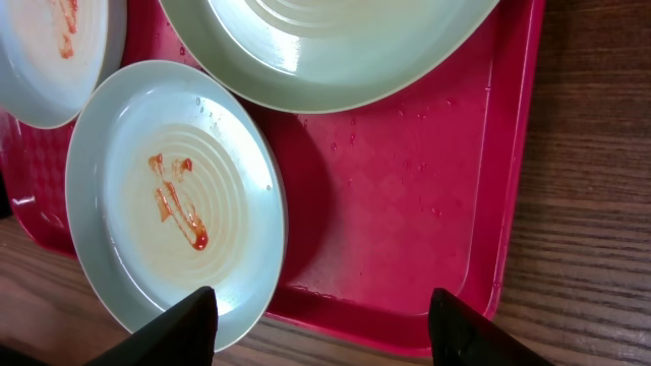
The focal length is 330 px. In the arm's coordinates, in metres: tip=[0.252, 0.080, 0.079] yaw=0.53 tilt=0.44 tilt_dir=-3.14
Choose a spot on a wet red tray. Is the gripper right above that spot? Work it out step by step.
Wet red tray: pixel (401, 167)
Spot straight below the gripper: (386, 215)
Gap right in the picture: about 0.006 m
Gap up in the picture: about 0.026 m
Picture right, in the arm's axes = (cos(yaw), sin(yaw)) = (cos(0.53), sin(0.53)) = (0.863, 0.506)
Picture up, in the arm's axes = (-sin(yaw), cos(yaw)) = (-0.506, 0.863)
Move = gap right * picture right + gap up * picture up = 0.006 * (0.863, 0.506) + 0.026 * (-0.506, 0.863) = (-0.008, 0.025) m
Target = tip + move = (0.252, 0.080) + (-0.008, 0.025) = (0.244, 0.105) m
Distance to move = sqrt((-0.008)^2 + 0.025^2) = 0.026 m
Lined up (within 0.02 m)? 0.026 >= 0.02, so no
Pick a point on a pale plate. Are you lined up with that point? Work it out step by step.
Pale plate: pixel (159, 111)
Spot straight below the gripper: (386, 215)
Gap right in the picture: about -0.149 m
Gap up in the picture: about 0.054 m
Picture right, in the arm's axes = (cos(yaw), sin(yaw)) = (cos(0.53), sin(0.53)) = (0.863, 0.506)
Picture up, in the arm's axes = (-sin(yaw), cos(yaw)) = (-0.506, 0.863)
Move = gap right * picture right + gap up * picture up = -0.149 * (0.863, 0.506) + 0.054 * (-0.506, 0.863) = (-0.156, -0.029) m
Target = tip + move = (0.252, 0.080) + (-0.156, -0.029) = (0.096, 0.051) m
Distance to move = sqrt((-0.156)^2 + (-0.029)^2) = 0.159 m
Lined up (within 0.02 m)? 0.159 >= 0.02, so no
